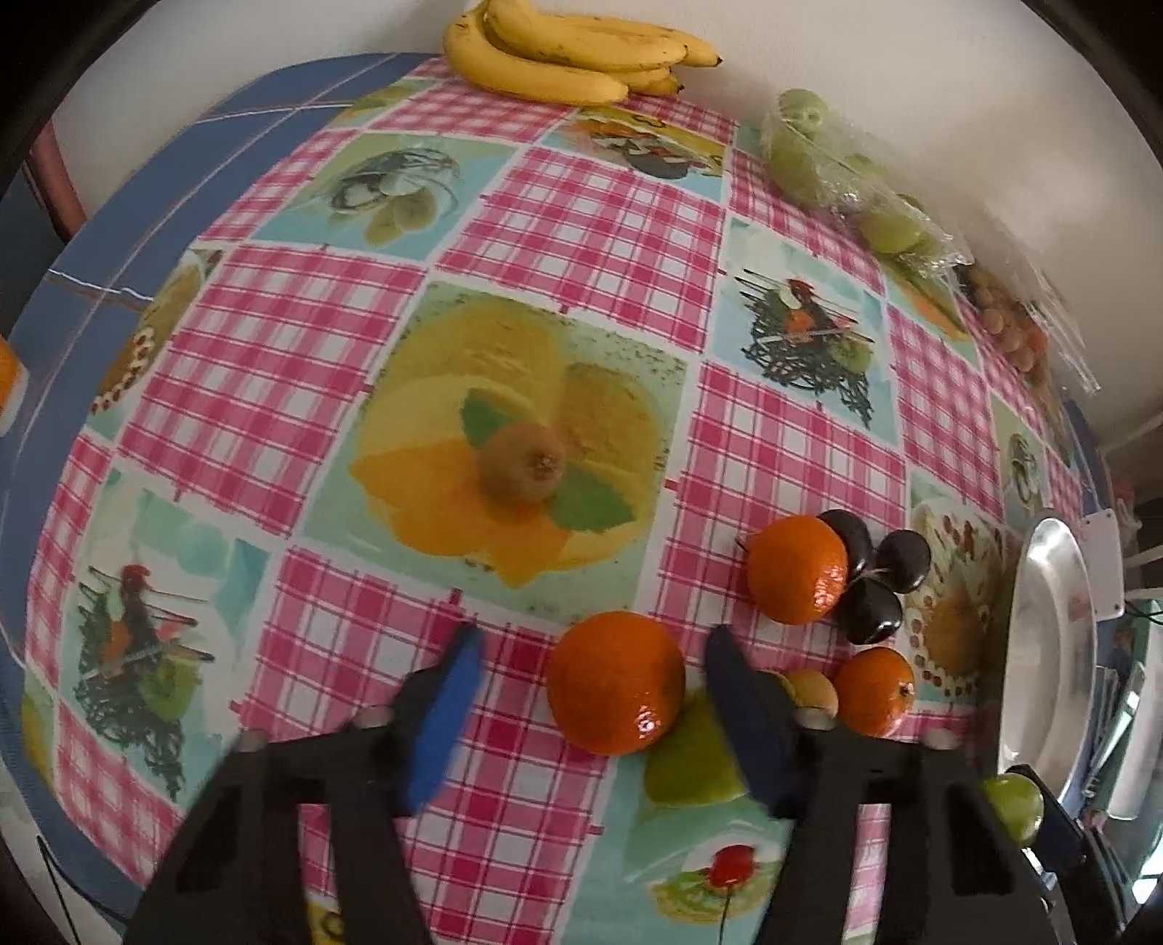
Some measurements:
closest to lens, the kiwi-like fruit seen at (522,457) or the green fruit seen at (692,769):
green fruit
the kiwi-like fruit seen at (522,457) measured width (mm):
26
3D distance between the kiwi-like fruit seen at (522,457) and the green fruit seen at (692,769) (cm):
9.9
